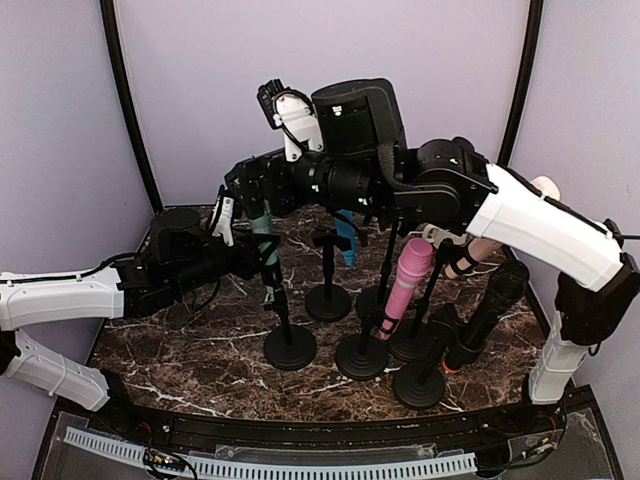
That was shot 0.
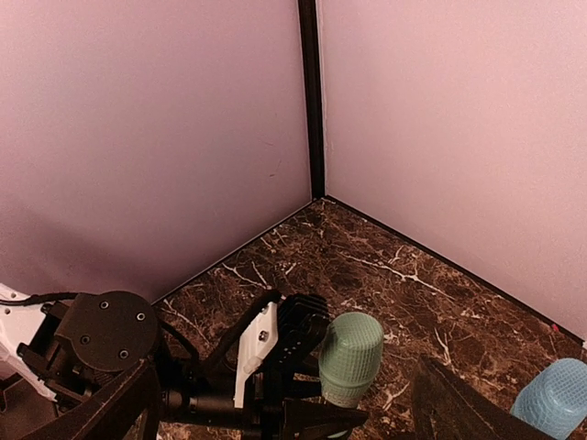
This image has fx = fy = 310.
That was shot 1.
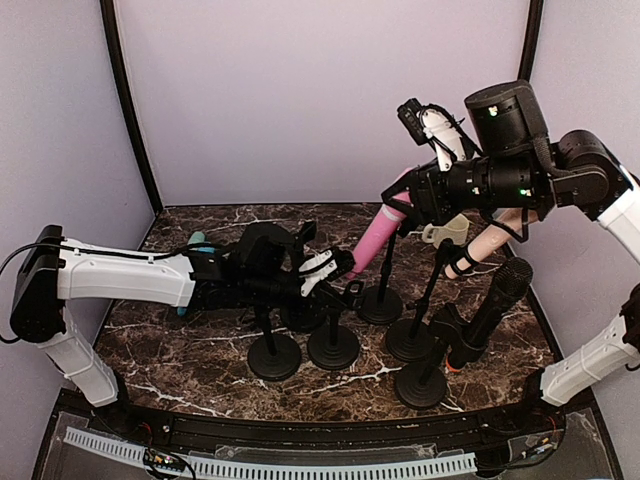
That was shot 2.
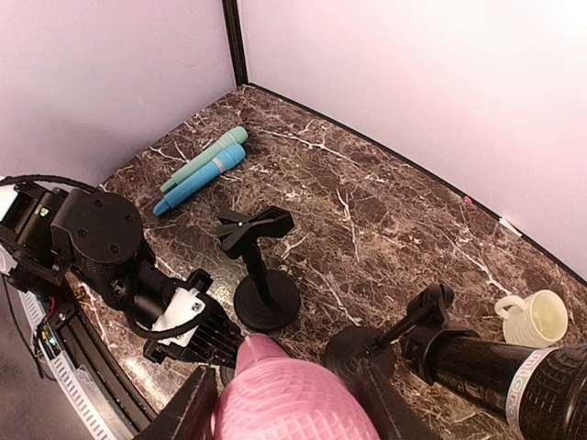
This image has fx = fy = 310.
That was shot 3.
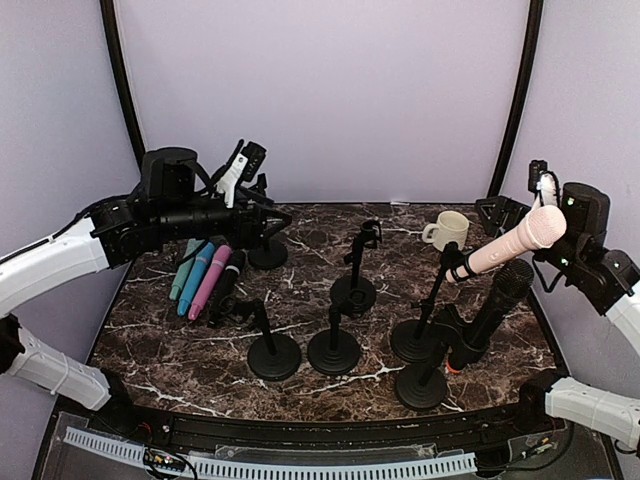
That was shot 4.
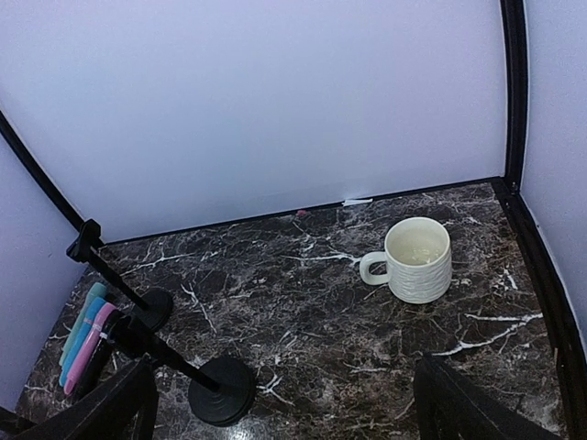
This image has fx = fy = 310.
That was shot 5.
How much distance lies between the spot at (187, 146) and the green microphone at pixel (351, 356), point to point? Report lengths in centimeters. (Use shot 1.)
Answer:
53.7
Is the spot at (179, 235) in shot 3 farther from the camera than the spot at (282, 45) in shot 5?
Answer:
yep
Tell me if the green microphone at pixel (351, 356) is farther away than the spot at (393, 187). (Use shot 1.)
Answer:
nope
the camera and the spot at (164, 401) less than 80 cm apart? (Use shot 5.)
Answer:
yep
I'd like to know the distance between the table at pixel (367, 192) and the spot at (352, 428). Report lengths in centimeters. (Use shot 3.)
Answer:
59.8
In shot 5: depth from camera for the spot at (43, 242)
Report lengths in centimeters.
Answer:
76.5
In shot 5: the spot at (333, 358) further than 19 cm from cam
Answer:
yep
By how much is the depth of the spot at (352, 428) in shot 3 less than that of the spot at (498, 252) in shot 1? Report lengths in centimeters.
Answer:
49.9
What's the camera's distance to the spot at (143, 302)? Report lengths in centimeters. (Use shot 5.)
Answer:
57.9
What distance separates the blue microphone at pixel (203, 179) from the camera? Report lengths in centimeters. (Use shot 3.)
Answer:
64.1
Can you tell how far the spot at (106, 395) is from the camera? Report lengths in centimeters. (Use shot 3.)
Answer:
41.4
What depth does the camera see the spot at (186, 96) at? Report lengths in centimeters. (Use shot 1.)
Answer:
55.1
